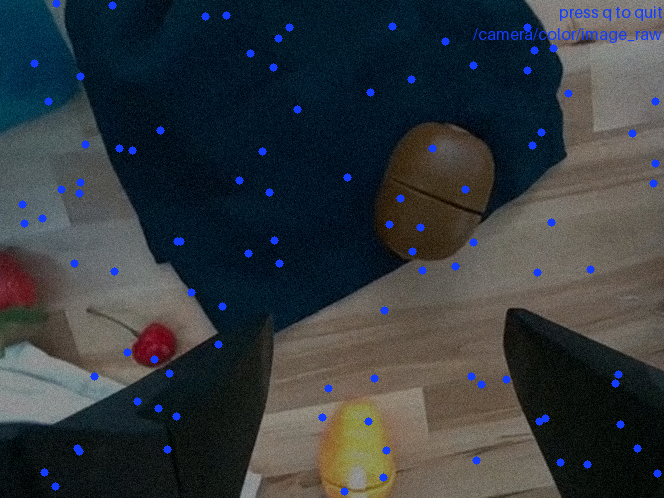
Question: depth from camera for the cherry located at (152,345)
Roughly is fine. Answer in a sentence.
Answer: It's roughly 250 millimetres from the lens.

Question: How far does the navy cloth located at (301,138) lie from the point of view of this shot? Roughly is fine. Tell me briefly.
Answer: Somewhere near 232 millimetres.

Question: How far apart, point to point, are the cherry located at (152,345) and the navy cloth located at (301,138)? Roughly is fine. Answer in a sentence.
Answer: That's roughly 137 millimetres.

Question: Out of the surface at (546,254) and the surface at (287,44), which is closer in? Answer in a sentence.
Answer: The surface at (287,44) is nearer the lens.

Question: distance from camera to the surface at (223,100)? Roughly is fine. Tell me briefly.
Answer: Close to 216 millimetres.

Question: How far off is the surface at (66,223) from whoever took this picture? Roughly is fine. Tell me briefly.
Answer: Depth: 255 millimetres.

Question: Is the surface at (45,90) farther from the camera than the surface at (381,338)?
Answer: no

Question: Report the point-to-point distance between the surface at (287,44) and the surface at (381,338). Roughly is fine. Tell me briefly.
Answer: roughly 167 millimetres

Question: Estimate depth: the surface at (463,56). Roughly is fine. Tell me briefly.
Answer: 227 millimetres or so.

